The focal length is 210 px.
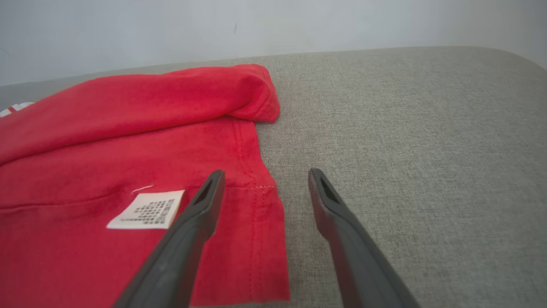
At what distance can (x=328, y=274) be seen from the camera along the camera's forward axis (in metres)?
0.110

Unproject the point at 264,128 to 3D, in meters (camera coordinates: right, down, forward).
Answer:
(-0.008, -0.022, 0.178)

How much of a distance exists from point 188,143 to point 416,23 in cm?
45.8

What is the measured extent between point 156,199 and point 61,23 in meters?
0.544

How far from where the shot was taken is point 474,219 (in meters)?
0.121

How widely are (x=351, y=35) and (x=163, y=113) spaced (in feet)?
1.290

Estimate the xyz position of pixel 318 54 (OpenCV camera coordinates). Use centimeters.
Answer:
(6.2, -13.6, 28.7)

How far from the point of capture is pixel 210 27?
1.305 ft

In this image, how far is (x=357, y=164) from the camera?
149 mm

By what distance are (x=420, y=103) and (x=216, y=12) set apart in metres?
0.371

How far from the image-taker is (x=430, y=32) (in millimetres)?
383

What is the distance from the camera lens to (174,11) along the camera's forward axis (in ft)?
1.240

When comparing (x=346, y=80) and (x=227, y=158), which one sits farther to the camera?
(x=346, y=80)

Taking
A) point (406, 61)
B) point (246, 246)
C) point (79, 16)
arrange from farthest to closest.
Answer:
point (79, 16) → point (406, 61) → point (246, 246)

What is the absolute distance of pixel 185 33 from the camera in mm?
406

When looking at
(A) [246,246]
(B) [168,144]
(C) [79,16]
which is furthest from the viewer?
(C) [79,16]

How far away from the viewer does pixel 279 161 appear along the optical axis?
155 millimetres

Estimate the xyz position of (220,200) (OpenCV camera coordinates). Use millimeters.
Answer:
(-25, 22, 99)

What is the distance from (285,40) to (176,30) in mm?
213

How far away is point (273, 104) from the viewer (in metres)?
0.175

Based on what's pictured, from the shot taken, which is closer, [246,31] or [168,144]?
[168,144]

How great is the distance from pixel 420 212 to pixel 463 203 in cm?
3.0
